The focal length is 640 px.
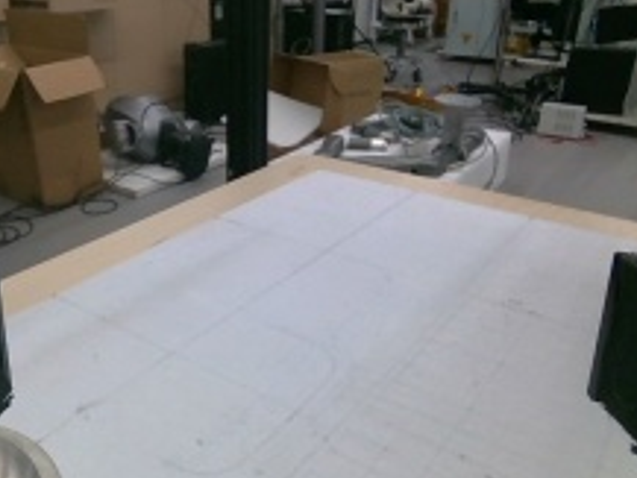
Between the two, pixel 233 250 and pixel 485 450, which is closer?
pixel 485 450

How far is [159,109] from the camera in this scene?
2.68m

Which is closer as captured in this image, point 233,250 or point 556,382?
point 556,382

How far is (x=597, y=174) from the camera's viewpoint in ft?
9.46

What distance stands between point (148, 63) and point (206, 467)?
3.16 m

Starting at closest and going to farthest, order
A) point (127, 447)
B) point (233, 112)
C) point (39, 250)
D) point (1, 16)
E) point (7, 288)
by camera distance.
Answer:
1. point (127, 447)
2. point (7, 288)
3. point (233, 112)
4. point (39, 250)
5. point (1, 16)

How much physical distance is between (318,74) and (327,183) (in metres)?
2.16

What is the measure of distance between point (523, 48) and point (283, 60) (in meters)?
2.13

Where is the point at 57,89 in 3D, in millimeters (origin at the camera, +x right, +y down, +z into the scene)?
(-901, -517, 2101)

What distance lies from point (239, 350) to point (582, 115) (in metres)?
3.23

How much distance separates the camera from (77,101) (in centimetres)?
225.6

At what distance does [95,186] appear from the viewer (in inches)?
96.24

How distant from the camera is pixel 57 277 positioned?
0.51m

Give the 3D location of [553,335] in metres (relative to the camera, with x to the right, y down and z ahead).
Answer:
(0.165, 0.069, 0.480)

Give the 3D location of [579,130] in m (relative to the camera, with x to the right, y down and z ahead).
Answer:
(1.264, -0.533, 3.315)

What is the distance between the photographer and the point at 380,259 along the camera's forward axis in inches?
22.76

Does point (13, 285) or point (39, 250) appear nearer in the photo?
point (13, 285)

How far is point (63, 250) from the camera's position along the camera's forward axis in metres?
1.97

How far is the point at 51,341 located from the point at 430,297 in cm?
29.0

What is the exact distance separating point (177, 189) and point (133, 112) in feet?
1.33

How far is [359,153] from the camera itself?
227.8 cm

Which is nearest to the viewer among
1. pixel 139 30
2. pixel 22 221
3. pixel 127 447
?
pixel 127 447

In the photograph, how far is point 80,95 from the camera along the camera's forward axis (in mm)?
2245
